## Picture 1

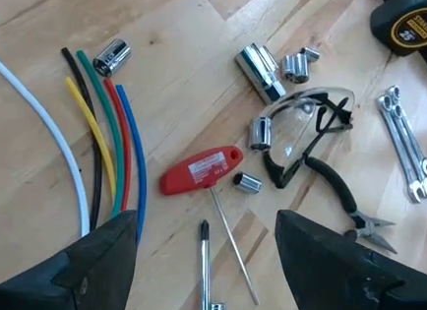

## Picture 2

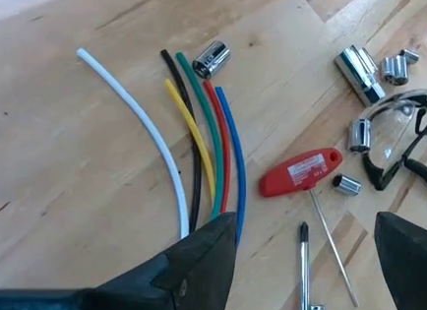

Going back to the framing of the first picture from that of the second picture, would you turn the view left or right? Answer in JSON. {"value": "right"}
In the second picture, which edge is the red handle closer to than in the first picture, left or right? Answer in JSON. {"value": "right"}
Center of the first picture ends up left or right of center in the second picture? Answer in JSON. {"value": "right"}
